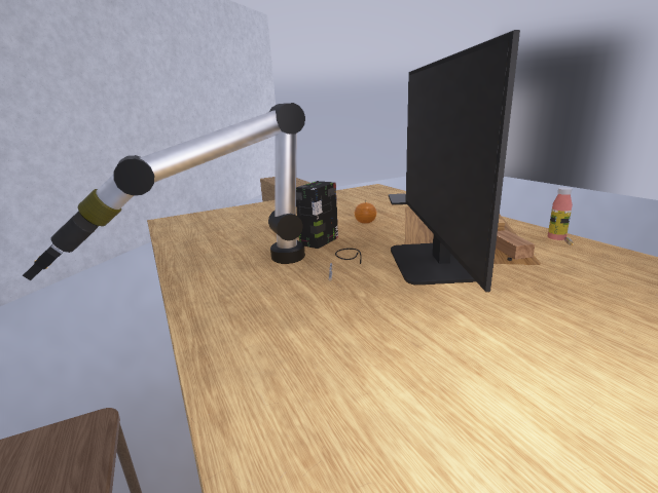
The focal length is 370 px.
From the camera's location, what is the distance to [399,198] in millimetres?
1456

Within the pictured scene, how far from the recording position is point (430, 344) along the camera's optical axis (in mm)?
586

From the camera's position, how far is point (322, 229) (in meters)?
1.006

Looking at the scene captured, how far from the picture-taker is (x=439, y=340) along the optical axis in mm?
594

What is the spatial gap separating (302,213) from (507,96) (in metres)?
0.604

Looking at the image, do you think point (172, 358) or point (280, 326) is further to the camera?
point (172, 358)

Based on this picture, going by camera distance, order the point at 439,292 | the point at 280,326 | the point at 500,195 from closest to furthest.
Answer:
the point at 500,195 → the point at 280,326 → the point at 439,292

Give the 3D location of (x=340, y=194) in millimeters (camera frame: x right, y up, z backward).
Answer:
(51, 224, -1612)

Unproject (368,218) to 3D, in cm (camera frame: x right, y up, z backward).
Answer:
(12.3, 8.8, -116.7)

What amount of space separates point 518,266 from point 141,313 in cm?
232.1

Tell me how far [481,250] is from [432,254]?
0.320m

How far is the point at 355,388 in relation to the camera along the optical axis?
1.648ft

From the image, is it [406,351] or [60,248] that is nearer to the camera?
[406,351]

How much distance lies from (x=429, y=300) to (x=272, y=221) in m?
0.415

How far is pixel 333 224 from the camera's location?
104.8 centimetres

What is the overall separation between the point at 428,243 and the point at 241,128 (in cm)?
53.7

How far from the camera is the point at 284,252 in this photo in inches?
35.67

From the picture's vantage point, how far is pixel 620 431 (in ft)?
1.372

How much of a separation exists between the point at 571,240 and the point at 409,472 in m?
0.802

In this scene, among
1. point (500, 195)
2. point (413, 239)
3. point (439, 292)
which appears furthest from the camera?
point (413, 239)

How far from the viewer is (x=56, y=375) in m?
1.883

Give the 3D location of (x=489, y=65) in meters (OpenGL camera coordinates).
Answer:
(0.225, 0.254, -0.523)

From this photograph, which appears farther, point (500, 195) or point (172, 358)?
point (172, 358)
